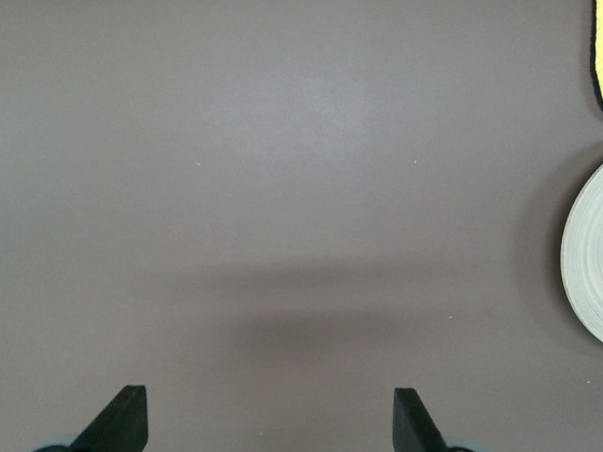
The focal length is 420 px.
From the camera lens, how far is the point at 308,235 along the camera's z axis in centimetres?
54.7

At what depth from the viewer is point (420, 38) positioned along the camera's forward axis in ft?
1.70

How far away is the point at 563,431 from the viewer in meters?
0.57

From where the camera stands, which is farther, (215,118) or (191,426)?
(191,426)

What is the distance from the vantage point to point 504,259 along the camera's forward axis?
0.55 m

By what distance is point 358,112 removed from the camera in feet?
1.74

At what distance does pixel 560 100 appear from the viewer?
52.0cm

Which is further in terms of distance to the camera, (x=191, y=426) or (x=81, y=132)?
(x=191, y=426)

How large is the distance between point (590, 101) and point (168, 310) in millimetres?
606

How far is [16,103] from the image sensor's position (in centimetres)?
54.5

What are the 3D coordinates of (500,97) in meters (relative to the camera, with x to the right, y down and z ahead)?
(0.247, -0.160, 0.523)

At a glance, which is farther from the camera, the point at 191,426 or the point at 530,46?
the point at 191,426

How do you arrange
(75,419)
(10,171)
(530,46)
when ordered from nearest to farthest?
(530,46) → (10,171) → (75,419)

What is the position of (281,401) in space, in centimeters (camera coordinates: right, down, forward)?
(-2.8, 24.6, 57.4)

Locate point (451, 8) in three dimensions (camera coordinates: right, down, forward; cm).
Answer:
(18.3, -26.5, 51.3)

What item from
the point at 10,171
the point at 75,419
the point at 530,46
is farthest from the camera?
the point at 75,419

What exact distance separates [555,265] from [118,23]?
64.2 cm

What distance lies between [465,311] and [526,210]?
15.2 centimetres

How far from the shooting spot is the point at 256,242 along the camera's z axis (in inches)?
21.71

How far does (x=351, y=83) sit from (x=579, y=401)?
528 millimetres

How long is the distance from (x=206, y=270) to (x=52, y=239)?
217 mm

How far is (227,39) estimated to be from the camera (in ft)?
1.73

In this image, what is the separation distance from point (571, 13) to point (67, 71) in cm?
63.0
